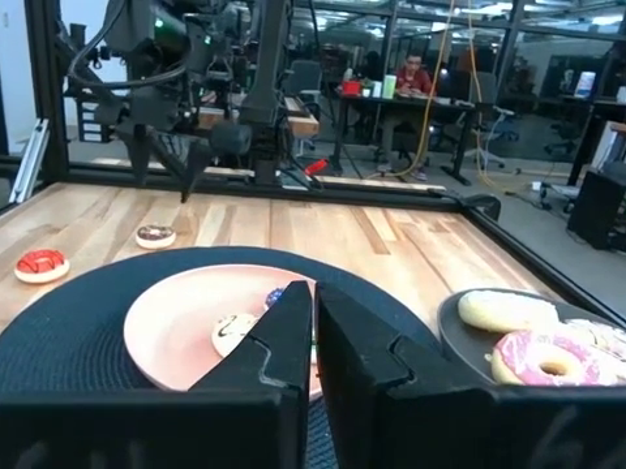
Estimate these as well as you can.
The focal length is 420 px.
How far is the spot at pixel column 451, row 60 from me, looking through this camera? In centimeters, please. 381.0 cm
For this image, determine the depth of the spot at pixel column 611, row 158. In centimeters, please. 378.3 cm
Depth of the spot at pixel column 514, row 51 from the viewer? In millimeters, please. 3959 mm
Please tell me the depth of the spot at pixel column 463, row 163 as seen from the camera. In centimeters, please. 435.6 cm
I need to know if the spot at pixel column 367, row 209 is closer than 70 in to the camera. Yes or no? yes
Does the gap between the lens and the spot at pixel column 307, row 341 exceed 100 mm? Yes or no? no
